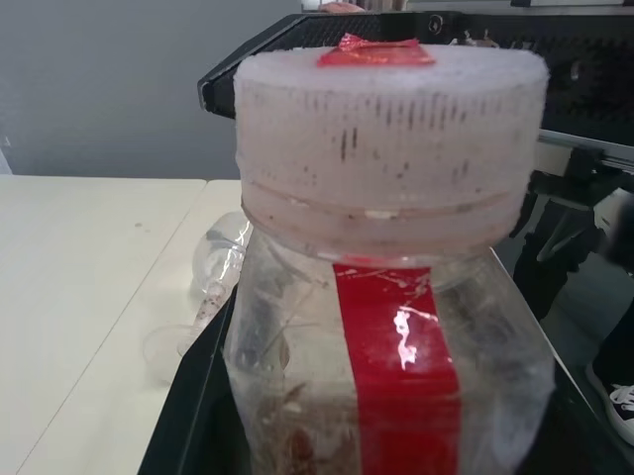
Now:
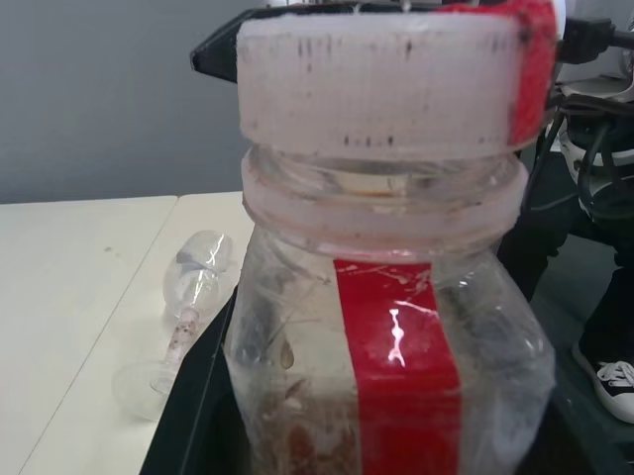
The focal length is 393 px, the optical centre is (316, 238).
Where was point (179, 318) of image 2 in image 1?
[207, 292]
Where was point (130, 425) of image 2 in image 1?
[153, 386]
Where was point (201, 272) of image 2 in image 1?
[230, 251]
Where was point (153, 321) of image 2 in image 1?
[179, 294]
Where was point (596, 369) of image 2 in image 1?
[609, 391]
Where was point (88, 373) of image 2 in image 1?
[116, 336]
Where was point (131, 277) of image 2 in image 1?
[159, 252]
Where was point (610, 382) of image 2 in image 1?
[623, 405]
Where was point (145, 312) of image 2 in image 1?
[172, 285]
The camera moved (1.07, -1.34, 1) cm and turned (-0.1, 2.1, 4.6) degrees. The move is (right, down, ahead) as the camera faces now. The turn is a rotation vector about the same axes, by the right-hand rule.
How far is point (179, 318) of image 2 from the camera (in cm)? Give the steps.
In image 1: (207, 292)
Lens distortion: small
Without the rotation = (207, 292) rotated by (0.1, -2.1, -4.6) degrees = (196, 301)
Shift in x = 196 - 179 = 17 px
Pixels from centre = 196 - 316 = -120 px
Depth = (focal length × move right - pixels from centre × move ahead) / shift = (393 × 1.07 - (-120) × 1) / 17 = (420.51 - (-120)) / 17 = 540.51 / 17 = 31.8 cm
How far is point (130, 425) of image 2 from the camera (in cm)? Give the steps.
In image 1: (153, 386)
Lens distortion: small
Without the rotation = (153, 386) rotated by (0.1, -2.1, -4.6) degrees = (149, 401)
Shift in y = 401 - 425 = -24 px
Pixels from centre = 401 - 238 = 163 px
Depth = (focal length × move down - pixels from centre × move ahead) / shift = (393 × (-1.34) - 163 × 1) / (-24) = (-526.62 - 163) / (-24) = -689.62 / (-24) = 28.7 cm
